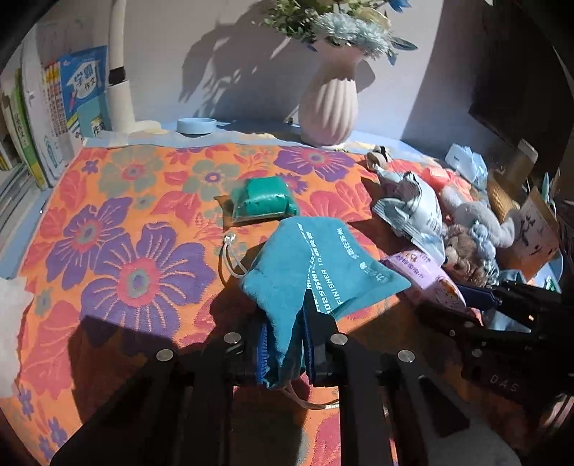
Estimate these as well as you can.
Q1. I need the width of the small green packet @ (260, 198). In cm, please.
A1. 5.0 cm

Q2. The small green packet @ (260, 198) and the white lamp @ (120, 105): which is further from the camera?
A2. the white lamp

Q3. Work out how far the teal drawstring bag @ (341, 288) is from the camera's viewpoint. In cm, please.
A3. 13.8 cm

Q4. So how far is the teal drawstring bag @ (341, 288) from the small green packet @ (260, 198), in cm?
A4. 9.3 cm

